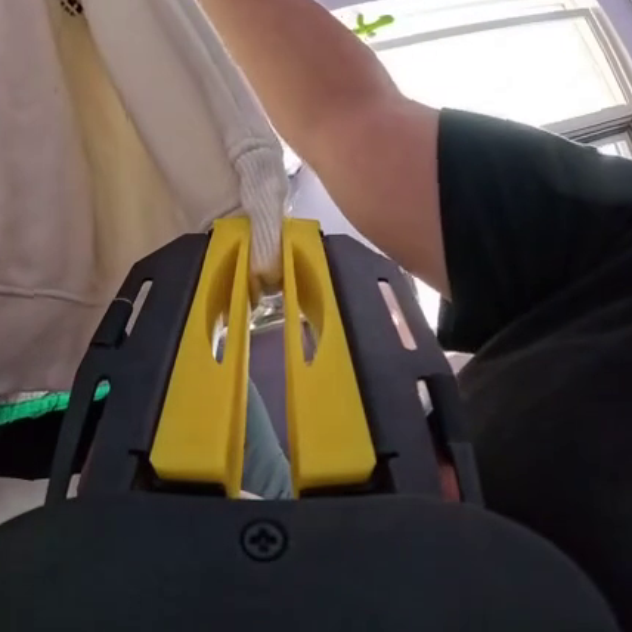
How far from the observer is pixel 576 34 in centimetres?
154.9

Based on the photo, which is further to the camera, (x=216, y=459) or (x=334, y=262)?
(x=334, y=262)

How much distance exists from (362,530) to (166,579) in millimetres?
27

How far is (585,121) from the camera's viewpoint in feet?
5.129

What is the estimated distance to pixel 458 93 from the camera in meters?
1.555

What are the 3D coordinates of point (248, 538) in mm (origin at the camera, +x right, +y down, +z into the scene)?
(-9, 32, 55)

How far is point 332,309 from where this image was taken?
0.093 meters

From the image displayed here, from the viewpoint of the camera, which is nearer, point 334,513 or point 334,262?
point 334,513

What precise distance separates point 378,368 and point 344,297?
0.020 metres

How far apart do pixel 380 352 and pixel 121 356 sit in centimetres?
5.3

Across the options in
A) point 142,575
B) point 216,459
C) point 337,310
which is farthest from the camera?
point 337,310

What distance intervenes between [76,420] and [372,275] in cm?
7.3

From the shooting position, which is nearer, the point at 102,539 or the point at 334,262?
the point at 102,539

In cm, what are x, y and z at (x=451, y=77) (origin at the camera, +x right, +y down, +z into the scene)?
(61.3, -99.4, 154.6)

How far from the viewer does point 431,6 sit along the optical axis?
154.2cm

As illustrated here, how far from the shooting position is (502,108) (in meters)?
1.566

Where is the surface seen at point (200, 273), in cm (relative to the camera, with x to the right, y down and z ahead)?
(-2.8, -1.0, 9.9)

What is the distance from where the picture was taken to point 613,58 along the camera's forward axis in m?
1.517

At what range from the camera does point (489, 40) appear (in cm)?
153.1

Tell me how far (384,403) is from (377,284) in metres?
0.032

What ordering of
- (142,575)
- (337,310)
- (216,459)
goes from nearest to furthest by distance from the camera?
(142,575), (216,459), (337,310)

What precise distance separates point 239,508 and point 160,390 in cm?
3.0

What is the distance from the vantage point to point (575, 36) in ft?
5.081
